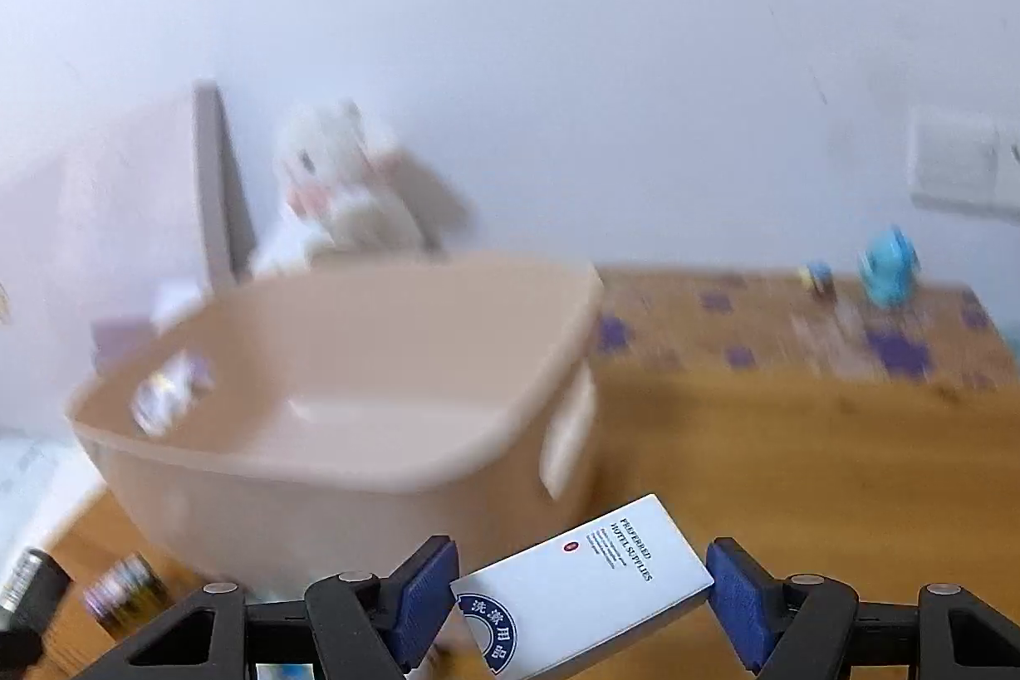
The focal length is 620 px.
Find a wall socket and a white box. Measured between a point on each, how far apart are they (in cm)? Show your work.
Wall socket: pixel (963, 160), depth ≈ 48.4 cm
White box: pixel (548, 610), depth ≈ 12.8 cm
Difference across the image ≈ 47.2 cm
Depth difference = 48.4 - 12.8 = 35.6 cm
Total distance = √(difference across the image² + depth difference²) = √(47.2² + 35.6²) = 59.1 cm
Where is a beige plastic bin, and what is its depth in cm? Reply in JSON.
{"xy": [382, 404], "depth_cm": 45.0}
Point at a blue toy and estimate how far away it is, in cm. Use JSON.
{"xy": [890, 261], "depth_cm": 50.5}
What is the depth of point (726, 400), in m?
0.432
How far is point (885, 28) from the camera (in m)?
0.441
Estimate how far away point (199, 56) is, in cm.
60.2
